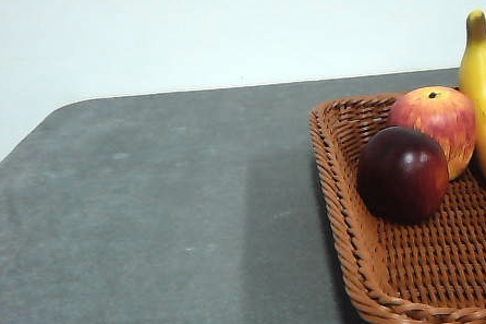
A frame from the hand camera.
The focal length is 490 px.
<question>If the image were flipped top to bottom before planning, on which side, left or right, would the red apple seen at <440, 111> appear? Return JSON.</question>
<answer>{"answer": "right"}</answer>
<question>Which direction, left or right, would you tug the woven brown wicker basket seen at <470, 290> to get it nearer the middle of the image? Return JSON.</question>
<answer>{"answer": "left"}</answer>
